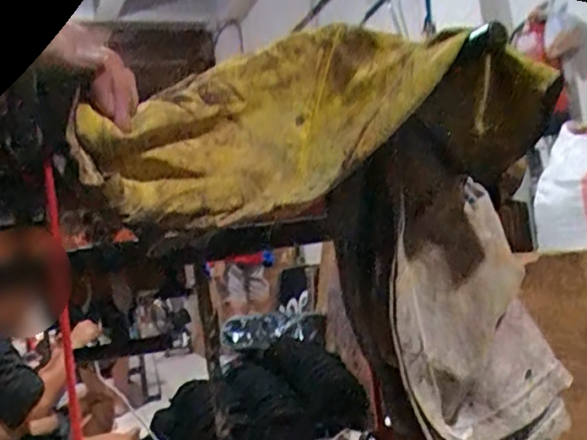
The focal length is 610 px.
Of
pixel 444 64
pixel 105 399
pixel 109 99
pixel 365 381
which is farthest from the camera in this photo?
pixel 105 399

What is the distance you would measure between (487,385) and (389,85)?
0.202 metres

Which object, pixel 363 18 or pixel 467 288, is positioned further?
pixel 363 18

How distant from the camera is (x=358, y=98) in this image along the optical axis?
0.397 metres

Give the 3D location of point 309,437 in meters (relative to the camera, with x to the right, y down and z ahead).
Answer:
(0.059, 0.820, 2.320)

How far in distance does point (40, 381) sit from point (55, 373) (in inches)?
6.25

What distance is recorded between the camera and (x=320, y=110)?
0.408 metres

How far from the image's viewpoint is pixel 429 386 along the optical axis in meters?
0.384

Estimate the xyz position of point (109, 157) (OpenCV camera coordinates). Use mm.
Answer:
(-113, -38, 376)

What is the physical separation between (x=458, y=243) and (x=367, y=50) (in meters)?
0.141

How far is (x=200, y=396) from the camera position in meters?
2.521

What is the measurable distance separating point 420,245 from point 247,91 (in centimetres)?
15.5

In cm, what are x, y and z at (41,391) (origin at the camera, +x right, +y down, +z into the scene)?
(-81.6, 55.6, 199.2)

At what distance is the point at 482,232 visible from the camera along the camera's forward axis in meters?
0.390

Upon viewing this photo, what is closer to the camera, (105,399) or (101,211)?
(101,211)

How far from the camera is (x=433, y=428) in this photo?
1.278 ft

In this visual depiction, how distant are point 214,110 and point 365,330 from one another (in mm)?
197

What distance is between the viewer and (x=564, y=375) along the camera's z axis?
0.407 metres

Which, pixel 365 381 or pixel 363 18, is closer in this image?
pixel 363 18

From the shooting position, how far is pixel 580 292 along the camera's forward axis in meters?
1.548

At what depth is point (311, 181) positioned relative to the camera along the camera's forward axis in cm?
36.3

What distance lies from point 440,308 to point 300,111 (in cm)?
15.6

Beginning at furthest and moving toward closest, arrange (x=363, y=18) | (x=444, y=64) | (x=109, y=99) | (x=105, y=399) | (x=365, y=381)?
(x=105, y=399)
(x=365, y=381)
(x=363, y=18)
(x=109, y=99)
(x=444, y=64)
